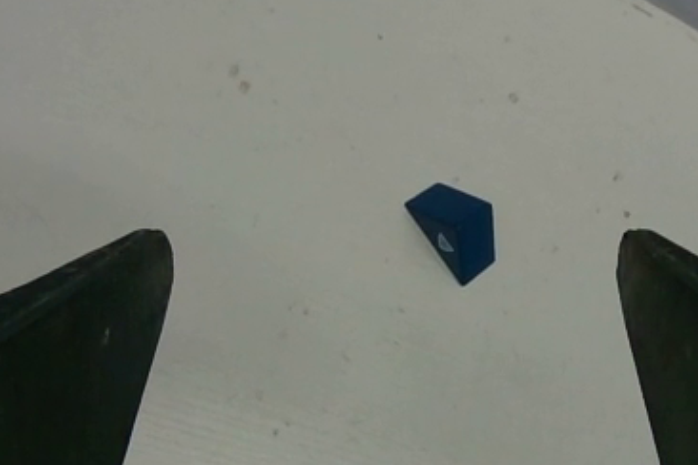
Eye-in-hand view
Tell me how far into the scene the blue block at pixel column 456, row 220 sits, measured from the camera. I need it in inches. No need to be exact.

It's about 16 inches away.

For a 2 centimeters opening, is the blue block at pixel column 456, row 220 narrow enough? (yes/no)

No

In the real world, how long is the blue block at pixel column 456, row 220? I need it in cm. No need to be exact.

That's around 6 centimeters.

